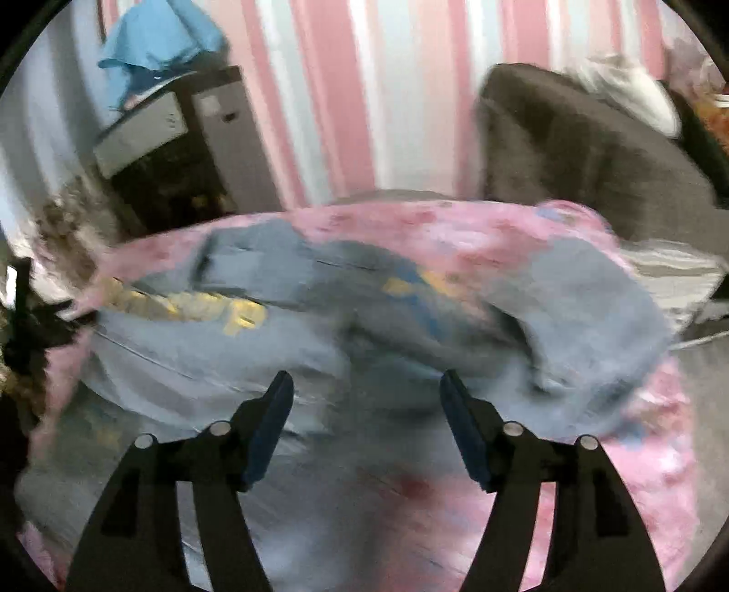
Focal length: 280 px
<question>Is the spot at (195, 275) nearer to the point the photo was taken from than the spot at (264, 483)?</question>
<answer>no</answer>
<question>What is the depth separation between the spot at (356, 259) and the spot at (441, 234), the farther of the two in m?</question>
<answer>0.043</answer>
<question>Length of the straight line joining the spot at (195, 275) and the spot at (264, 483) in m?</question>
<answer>0.268</answer>
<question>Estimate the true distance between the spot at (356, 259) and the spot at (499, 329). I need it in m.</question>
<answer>0.149</answer>
